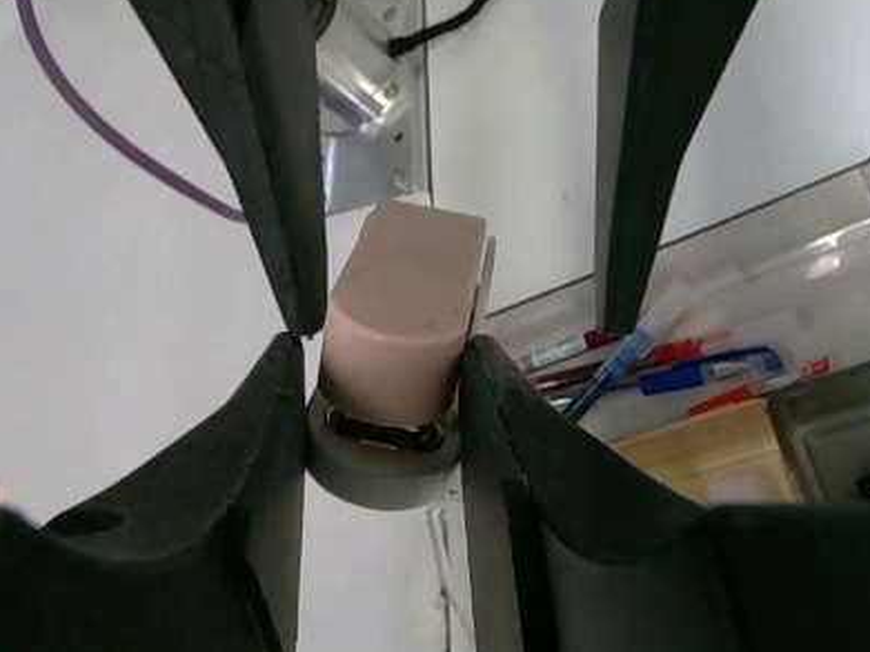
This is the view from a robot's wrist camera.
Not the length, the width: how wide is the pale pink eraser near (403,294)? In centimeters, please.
approx. 2.1 cm
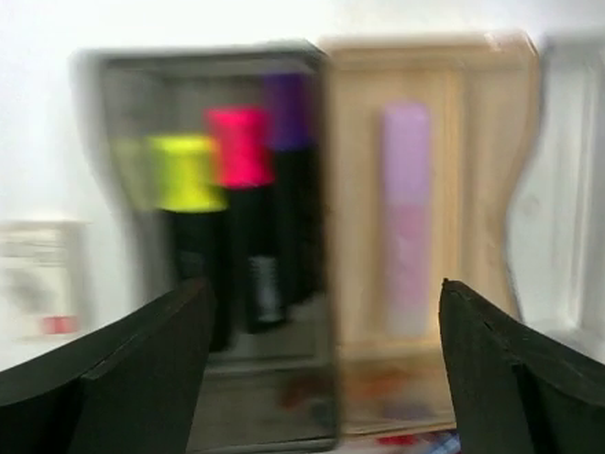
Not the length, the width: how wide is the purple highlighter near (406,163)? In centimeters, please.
approx. 2.2 cm
